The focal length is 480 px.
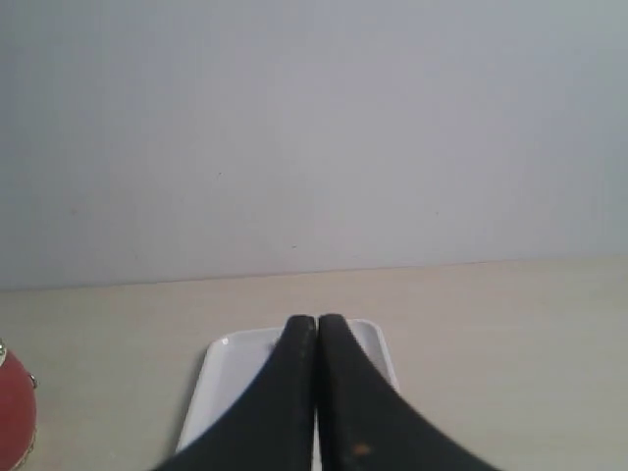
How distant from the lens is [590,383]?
0.431 m

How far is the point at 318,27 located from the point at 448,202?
27.7 centimetres

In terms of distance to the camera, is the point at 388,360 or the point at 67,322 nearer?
the point at 388,360

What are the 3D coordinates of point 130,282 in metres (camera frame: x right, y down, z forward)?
(-0.275, 0.099, 0.734)

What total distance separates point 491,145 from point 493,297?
0.188 m

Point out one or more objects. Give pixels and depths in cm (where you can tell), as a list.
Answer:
- tray [228, 368]: 50.8 cm
- drum [14, 417]

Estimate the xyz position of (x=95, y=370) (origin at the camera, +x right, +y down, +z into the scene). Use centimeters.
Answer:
(-23.9, 17.0, 53.8)

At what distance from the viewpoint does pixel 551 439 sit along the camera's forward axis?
377 millimetres

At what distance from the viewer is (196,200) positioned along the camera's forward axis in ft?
2.199

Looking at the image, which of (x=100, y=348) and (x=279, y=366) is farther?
(x=100, y=348)

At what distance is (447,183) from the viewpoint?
632 mm

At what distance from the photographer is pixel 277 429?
0.070 metres

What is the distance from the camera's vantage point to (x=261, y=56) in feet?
1.920

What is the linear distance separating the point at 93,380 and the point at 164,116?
1.064 feet

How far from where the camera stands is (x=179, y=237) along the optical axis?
2.286 feet

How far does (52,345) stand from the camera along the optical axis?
23.50 inches

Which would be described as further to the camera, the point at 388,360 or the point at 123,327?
the point at 123,327

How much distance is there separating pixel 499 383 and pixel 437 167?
281 mm
